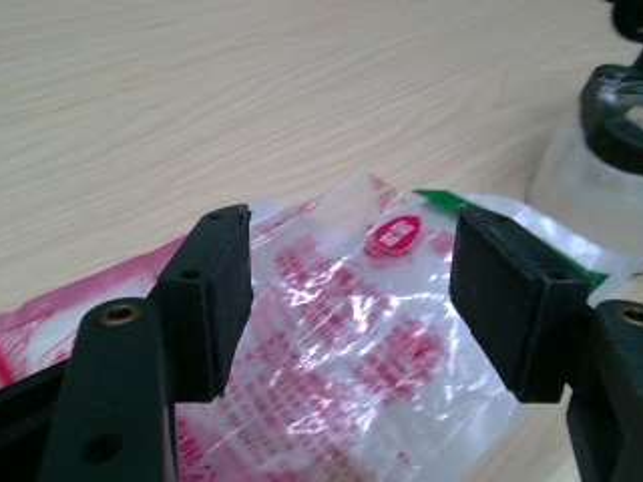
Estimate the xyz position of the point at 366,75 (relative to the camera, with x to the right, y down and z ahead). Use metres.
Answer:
(0.037, -0.137, 0.359)

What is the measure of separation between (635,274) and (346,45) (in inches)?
11.33

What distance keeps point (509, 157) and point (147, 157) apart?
24.4cm

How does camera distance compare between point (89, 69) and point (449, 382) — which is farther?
point (89, 69)

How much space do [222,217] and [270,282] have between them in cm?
7.7

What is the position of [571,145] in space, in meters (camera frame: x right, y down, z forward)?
(0.127, -0.049, 0.220)

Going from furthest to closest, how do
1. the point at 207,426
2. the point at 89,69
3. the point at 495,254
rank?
1. the point at 89,69
2. the point at 207,426
3. the point at 495,254

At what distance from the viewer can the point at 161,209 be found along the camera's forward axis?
249 millimetres

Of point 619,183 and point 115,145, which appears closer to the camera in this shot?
point 619,183

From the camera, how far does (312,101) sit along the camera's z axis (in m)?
0.329

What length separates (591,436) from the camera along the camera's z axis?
6.5cm

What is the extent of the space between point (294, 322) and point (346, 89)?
0.761 ft

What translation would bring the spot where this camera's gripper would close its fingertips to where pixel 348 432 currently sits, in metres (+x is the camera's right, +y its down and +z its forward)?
(-0.001, 0.063, 0.037)

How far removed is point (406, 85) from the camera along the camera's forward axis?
13.99 inches

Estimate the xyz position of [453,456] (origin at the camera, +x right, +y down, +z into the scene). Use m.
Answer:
(0.045, 0.074, 0.149)

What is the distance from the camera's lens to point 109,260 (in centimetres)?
22.5

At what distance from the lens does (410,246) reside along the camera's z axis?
18.7 centimetres

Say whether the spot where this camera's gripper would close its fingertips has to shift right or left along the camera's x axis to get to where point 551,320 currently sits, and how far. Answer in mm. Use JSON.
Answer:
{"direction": "right", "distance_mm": 29}

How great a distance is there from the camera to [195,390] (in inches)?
3.20

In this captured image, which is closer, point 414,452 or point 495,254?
point 495,254

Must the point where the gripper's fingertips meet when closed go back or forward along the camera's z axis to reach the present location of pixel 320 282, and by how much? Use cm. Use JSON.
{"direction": "forward", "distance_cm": 6.8}

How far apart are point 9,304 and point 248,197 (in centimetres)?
13.1

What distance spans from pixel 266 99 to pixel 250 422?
24.6 cm

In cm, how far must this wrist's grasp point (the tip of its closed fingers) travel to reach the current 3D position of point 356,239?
8.0

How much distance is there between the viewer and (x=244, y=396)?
151 millimetres

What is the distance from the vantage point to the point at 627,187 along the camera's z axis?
0.660ft

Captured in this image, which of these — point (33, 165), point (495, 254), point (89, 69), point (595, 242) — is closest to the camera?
point (495, 254)
